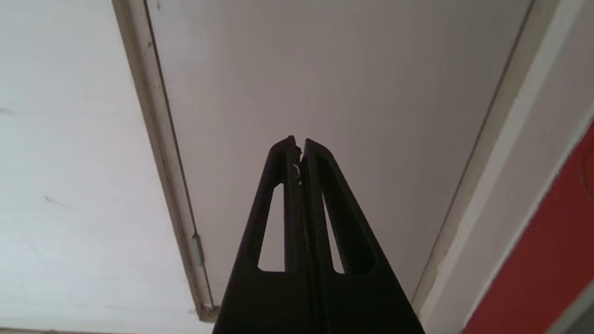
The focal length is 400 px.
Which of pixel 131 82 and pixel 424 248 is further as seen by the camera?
pixel 424 248

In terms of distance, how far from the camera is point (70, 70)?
55.6 centimetres

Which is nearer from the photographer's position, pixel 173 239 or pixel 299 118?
pixel 299 118

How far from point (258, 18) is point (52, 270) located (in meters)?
0.765

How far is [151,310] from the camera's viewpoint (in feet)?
3.275

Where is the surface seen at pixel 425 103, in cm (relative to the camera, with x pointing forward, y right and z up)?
(63.0, 19.3, 9.6)

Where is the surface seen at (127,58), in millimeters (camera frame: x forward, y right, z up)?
(543, -235, 151)

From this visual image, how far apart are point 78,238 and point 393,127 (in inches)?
26.14

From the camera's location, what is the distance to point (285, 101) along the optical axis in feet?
2.054

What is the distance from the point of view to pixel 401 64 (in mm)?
586

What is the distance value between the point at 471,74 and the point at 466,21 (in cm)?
8.2

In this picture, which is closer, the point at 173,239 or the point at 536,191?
the point at 536,191

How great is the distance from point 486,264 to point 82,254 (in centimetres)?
85.0

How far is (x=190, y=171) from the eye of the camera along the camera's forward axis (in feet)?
2.366

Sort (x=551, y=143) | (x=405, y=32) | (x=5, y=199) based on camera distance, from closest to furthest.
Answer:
(x=405, y=32), (x=551, y=143), (x=5, y=199)

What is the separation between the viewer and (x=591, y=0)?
1.645 feet

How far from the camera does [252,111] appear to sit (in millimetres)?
636

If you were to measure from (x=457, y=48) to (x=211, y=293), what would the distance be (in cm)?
76.9

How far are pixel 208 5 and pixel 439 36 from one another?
0.313 meters

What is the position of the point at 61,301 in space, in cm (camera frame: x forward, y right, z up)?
(98.0, -60.3, -34.6)

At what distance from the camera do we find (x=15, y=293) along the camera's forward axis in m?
0.960

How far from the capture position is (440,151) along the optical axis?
691 mm

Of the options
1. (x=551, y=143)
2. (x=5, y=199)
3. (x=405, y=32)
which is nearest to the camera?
(x=405, y=32)
